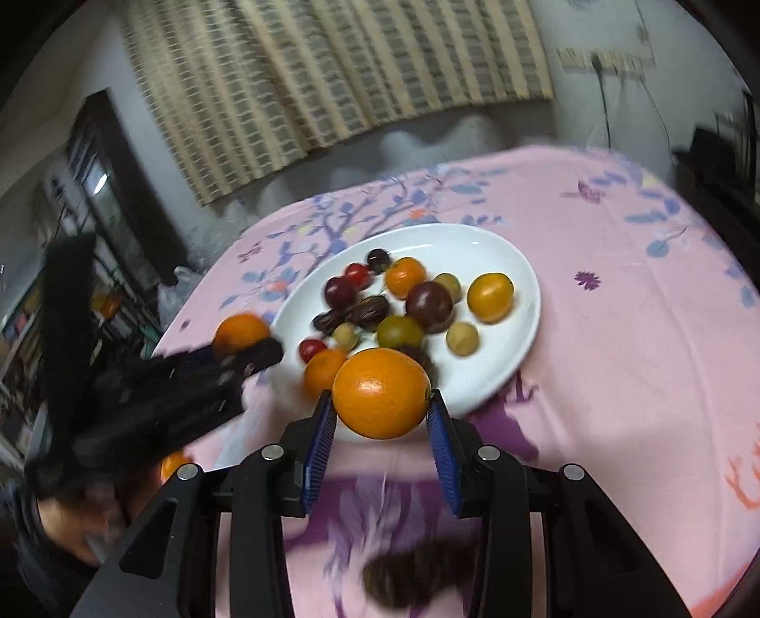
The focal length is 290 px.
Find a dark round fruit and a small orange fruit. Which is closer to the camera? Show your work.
Dark round fruit: pixel (338, 290), depth ~ 29.0 cm
Small orange fruit: pixel (381, 391), depth ~ 10.5 cm
Depths: 10.5 < 29.0
Answer: small orange fruit
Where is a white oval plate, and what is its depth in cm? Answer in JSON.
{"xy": [468, 252], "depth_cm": 29.2}
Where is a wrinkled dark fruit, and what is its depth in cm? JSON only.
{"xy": [418, 574], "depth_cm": 12.4}
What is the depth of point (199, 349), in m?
0.178
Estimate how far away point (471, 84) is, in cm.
55.2
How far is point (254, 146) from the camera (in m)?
0.784
